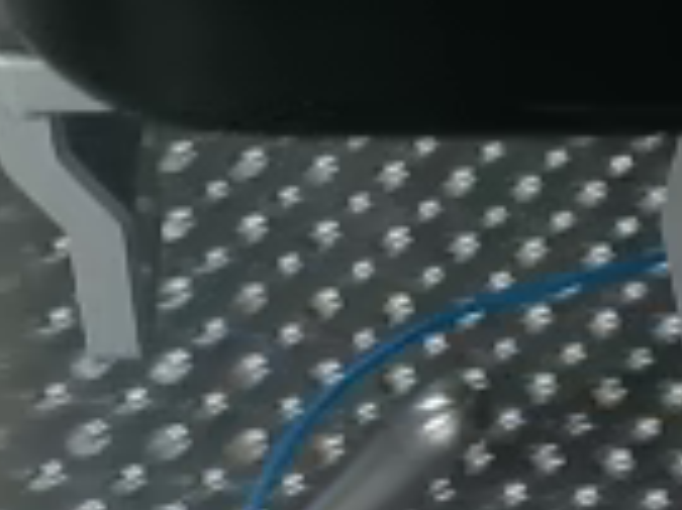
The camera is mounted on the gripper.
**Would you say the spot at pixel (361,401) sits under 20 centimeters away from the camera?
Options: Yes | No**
No

